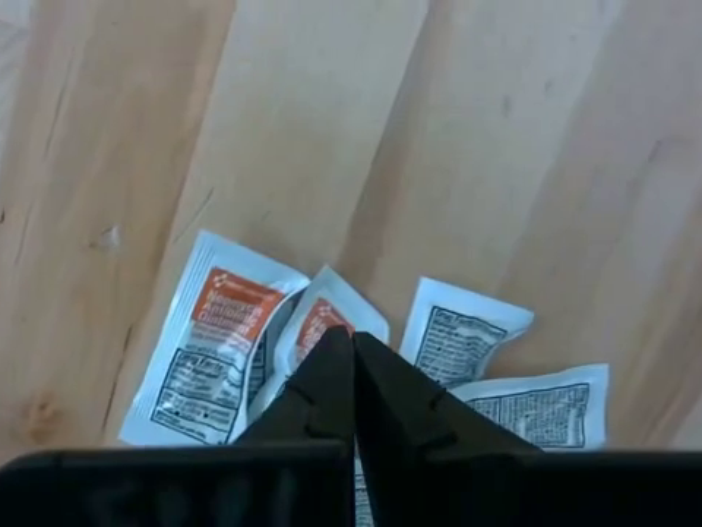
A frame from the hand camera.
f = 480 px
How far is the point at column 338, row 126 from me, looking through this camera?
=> 12.2 cm
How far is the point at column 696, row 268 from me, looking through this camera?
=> 14.9 cm
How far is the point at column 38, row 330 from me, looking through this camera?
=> 12.0 cm
